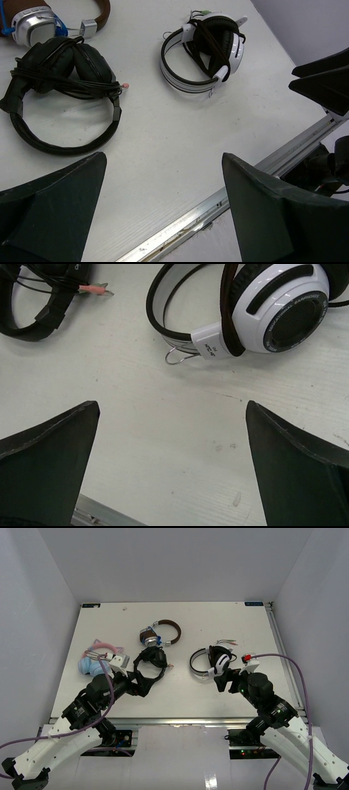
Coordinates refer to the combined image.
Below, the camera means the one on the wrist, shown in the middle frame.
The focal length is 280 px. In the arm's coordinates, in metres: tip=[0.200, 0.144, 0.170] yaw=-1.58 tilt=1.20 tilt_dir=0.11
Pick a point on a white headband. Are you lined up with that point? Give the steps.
White headband: at (168, 280)
Where the gripper would land if lowered straight down: (224, 435)
Gap right in the picture ~ -0.057 m
Gap up in the picture ~ 0.187 m
Picture right, in the arm's axes = (cos(yaw), sin(yaw)) = (cos(-1.58), sin(-1.58)) = (-0.009, -1.000)
Picture up, in the arm's axes = (-sin(yaw), cos(yaw)) = (1.000, -0.009)
Move = gap right * picture right + gap up * picture up = -0.057 * (-0.009, -1.000) + 0.187 * (1.000, -0.009) = (0.188, 0.055) m
Goal = tip + move = (0.200, 0.144) + (0.188, 0.055) = (0.388, 0.199) m
Distance to move = sqrt(0.188**2 + 0.055**2) = 0.196 m
Lined up (within 0.02 m)? 0.196 >= 0.02, so no
